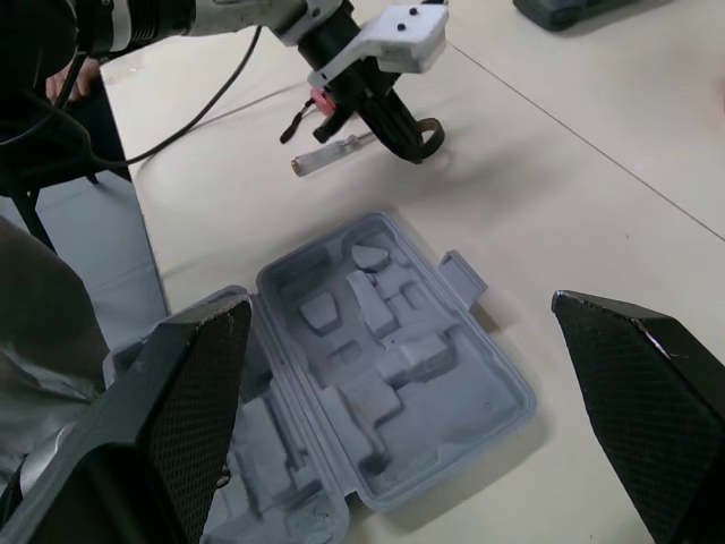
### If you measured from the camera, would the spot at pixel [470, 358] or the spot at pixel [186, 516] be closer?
the spot at pixel [186, 516]

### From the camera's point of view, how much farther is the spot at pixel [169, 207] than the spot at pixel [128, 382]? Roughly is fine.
about 39 cm

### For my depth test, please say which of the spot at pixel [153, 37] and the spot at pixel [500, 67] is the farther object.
the spot at pixel [500, 67]

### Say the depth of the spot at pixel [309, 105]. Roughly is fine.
about 49 cm

